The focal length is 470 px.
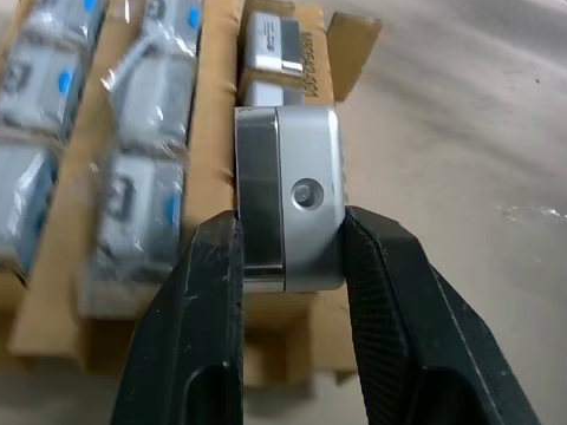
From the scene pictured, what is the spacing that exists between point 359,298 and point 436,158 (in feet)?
0.60

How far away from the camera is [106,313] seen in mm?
122

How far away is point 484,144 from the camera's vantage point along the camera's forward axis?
0.27 meters

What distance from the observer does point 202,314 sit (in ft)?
0.22

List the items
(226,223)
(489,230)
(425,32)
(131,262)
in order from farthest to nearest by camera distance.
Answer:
(425,32), (489,230), (131,262), (226,223)

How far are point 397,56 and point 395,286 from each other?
0.824 feet

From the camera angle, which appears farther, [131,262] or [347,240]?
[131,262]

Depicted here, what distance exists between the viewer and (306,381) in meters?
0.16

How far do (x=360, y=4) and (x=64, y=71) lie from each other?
0.725 ft

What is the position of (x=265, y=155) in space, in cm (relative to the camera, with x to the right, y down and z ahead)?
(-0.4, -1.2, 10.1)

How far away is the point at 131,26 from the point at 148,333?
15.9cm

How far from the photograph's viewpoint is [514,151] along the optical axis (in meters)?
0.27

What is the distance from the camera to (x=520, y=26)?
34.7 cm

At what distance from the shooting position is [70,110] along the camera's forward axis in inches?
6.10

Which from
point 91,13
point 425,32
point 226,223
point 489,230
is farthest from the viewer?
point 425,32

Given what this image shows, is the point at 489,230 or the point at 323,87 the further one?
the point at 489,230

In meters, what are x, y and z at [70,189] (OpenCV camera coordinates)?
(-0.068, -0.007, 0.144)

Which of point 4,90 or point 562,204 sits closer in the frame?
point 4,90

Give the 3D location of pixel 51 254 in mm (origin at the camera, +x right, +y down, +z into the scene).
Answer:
(-68, 12, 133)

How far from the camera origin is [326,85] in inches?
7.71

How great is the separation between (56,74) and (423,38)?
0.24 m

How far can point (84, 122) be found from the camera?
159mm
